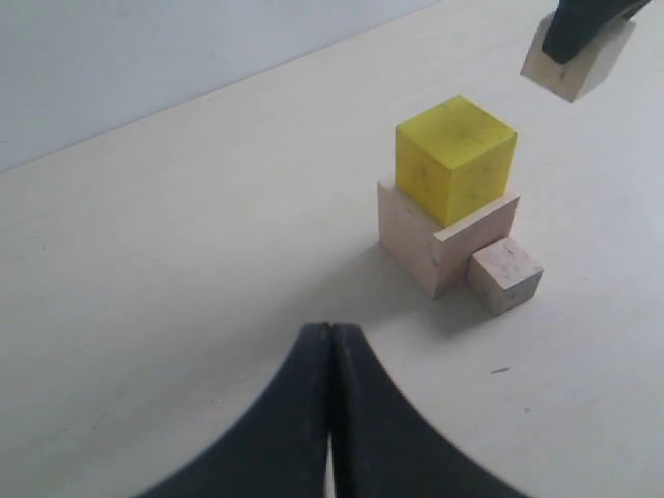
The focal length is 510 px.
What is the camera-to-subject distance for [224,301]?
45.0 centimetres

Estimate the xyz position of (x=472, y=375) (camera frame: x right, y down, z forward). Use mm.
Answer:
(108, 113, 388)

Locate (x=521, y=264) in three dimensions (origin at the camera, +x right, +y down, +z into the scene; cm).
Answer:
(15.0, 3.0, 40.2)

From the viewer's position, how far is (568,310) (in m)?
0.42

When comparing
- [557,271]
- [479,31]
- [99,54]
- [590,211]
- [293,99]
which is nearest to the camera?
[557,271]

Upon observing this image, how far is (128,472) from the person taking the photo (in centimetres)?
36.3

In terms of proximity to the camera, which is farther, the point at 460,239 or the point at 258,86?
the point at 258,86

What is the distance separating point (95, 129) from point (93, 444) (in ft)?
1.24

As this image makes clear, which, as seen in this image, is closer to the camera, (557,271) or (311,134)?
(557,271)

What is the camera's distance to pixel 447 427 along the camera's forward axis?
36.4 centimetres

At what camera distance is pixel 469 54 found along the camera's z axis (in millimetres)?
662

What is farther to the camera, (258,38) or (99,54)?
(258,38)

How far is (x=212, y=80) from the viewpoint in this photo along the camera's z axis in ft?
2.13

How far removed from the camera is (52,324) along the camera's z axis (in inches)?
17.68

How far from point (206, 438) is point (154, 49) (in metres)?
0.43

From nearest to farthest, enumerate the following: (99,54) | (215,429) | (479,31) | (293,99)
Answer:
(215,429)
(99,54)
(293,99)
(479,31)

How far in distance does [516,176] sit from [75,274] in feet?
1.44

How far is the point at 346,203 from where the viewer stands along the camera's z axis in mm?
512

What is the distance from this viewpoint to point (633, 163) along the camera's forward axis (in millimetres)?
514

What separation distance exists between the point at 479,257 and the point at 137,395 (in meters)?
0.29

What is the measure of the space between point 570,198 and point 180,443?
15.86 inches

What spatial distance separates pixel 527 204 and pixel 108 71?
18.47 inches

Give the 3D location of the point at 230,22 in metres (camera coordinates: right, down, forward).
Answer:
(-0.118, -0.242, 0.611)
